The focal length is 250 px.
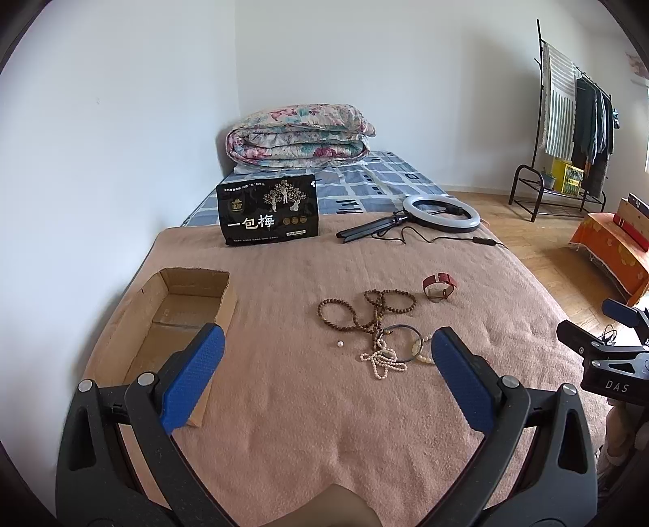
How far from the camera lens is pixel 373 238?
60.6 cm

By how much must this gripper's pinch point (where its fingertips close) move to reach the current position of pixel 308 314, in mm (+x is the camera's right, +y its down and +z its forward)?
(-28, 64, 276)

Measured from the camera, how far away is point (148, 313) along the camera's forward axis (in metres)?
0.36

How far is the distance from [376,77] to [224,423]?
6.025 feet

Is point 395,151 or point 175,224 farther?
point 395,151

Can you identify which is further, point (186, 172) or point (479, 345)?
point (186, 172)

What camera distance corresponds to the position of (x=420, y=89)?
137.9 cm

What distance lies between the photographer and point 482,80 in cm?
128.9

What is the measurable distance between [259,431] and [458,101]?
2.10 m

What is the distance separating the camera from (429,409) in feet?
0.84

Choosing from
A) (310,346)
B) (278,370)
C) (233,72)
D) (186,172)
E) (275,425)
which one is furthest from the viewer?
(233,72)

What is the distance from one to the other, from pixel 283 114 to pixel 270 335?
1052 millimetres

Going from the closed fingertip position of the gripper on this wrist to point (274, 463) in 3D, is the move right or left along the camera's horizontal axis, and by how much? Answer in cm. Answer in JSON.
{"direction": "left", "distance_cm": 5.7}

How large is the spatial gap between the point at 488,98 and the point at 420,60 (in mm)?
654

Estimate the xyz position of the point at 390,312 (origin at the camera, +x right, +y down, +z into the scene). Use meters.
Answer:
(0.109, 0.096, 0.405)

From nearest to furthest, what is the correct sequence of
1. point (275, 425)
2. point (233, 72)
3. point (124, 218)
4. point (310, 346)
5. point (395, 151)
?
point (275, 425) < point (310, 346) < point (124, 218) < point (233, 72) < point (395, 151)

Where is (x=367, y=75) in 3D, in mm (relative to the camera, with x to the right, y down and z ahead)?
(279, -1194, 1327)

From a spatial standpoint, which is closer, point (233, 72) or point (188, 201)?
point (188, 201)

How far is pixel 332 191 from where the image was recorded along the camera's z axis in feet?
3.00

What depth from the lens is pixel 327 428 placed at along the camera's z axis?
0.25 meters

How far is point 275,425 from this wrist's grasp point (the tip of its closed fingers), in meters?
0.22

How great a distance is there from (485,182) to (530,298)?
1.84 m

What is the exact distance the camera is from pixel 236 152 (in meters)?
1.09

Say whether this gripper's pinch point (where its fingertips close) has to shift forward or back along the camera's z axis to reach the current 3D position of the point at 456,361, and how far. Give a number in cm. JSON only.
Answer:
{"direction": "back", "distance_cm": 4.7}

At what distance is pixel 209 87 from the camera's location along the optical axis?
2.917 feet

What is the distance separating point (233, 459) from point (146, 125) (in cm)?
78.8

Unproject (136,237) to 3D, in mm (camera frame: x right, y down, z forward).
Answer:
(-489, -47, 514)
